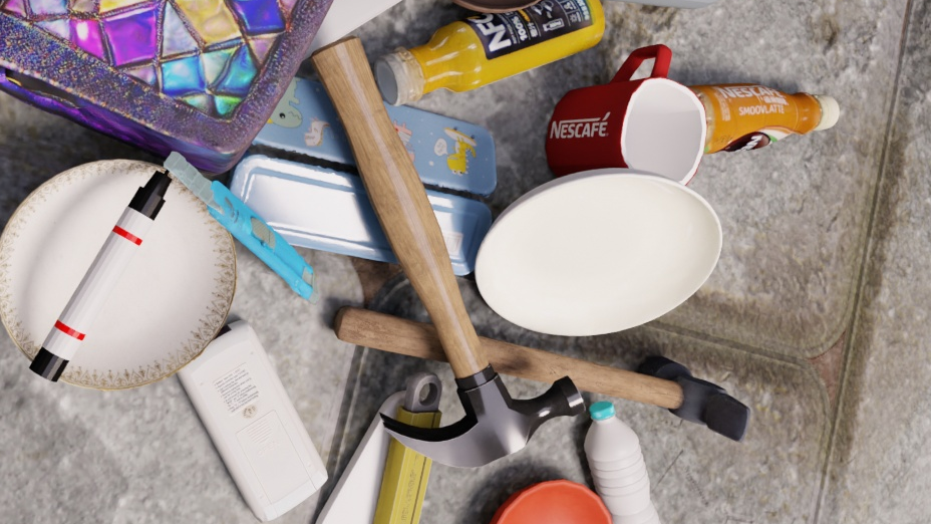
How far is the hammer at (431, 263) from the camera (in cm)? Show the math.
Opposite edges: (311, 59), (540, 426)
Physical span across the view ≈ 30.0 cm
Span in pixels = √((540 − 311)² + (426 − 59)²) = 433 px
Focal length ≈ 920 px
Distance from the camera = focal length × physical span / span in pixels = 920 × 30.0 / 433 = 63.7 cm
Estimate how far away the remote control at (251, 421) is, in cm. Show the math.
Opposite edges: (211, 341), (299, 505)
Physical span across the view ≈ 13.0 cm
Span in pixels = √((299 − 211)² + (505 − 341)²) = 186 px
Distance from the camera = focal length × physical span / span in pixels = 920 × 13.0 / 186 = 64.3 cm
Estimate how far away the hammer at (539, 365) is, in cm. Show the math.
Opposite edges: (340, 308), (749, 410)
Physical span across the view ≈ 32.1 cm
Span in pixels = √((749 − 340)² + (410 − 308)²) = 422 px
Distance from the camera = focal length × physical span / span in pixels = 920 × 32.1 / 422 = 70.0 cm
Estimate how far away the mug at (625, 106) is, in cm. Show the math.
Opposite edges: (547, 125), (707, 125)
Physical span across the view ≈ 12.6 cm
Span in pixels = 707 − 547 = 160 px
Distance from the camera = focal length × physical span / span in pixels = 920 × 12.6 / 160 = 72.5 cm
